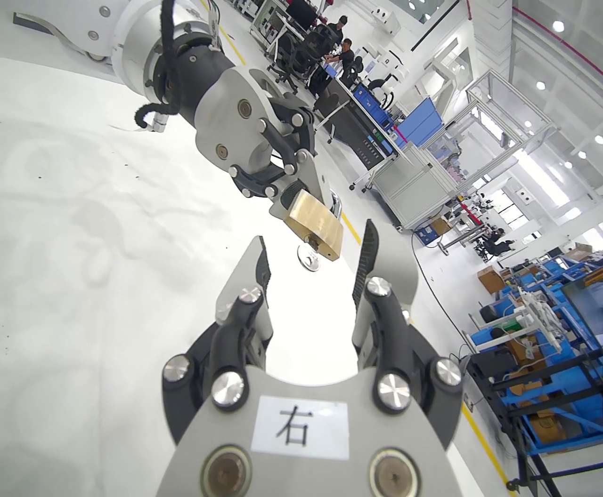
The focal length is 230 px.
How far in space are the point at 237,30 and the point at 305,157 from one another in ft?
18.53

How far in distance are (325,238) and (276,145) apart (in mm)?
74

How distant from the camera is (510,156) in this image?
8.170 feet

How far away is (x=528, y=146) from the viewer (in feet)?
8.01

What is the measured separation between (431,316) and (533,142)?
7.633 ft

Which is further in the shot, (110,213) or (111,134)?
(111,134)

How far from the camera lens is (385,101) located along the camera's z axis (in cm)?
364.7

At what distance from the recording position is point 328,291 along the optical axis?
39.5 cm

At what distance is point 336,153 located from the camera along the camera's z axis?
3.46 meters

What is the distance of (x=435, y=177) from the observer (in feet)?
9.39

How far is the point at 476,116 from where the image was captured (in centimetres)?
274.6

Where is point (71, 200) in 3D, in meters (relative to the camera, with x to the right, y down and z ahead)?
(-0.258, -0.037, 0.229)

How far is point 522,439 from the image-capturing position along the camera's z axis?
158.1 centimetres

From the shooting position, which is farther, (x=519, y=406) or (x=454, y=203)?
(x=454, y=203)

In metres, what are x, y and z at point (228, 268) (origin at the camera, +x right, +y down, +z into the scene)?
(-0.100, 0.045, 0.301)

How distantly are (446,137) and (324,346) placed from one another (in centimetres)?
347.9

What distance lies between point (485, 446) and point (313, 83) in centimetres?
620.8

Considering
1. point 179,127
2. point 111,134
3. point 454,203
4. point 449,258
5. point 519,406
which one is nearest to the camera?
point 111,134

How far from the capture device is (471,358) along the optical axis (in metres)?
1.84

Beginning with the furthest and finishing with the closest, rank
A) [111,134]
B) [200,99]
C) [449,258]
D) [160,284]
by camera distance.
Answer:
[449,258]
[111,134]
[160,284]
[200,99]

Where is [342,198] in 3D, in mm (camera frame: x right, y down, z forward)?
(463, -421, 2604)

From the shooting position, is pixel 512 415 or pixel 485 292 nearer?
pixel 512 415

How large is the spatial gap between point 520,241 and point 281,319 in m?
7.57
